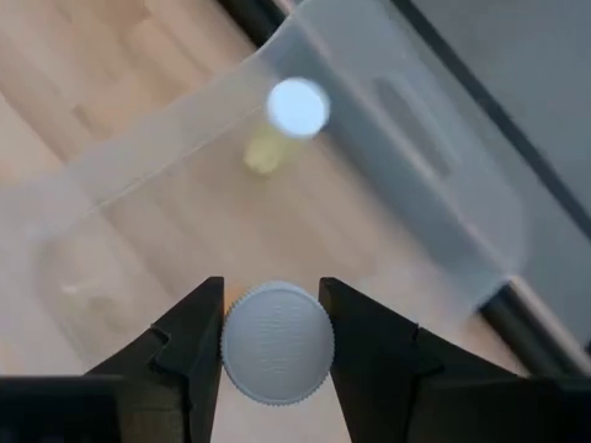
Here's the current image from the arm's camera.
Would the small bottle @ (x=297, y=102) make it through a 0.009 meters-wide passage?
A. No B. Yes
A. No

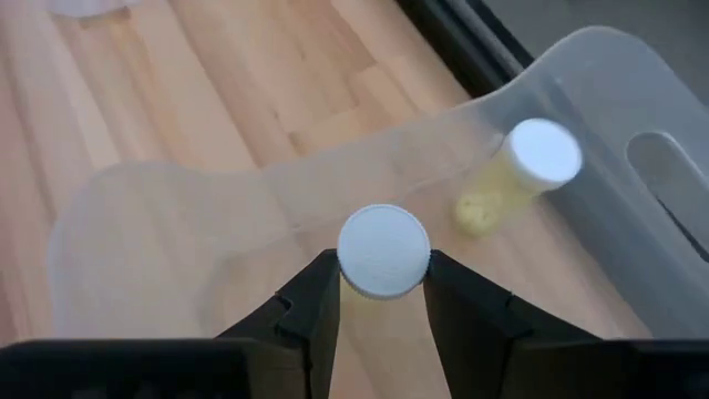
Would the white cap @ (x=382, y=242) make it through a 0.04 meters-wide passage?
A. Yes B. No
A. Yes

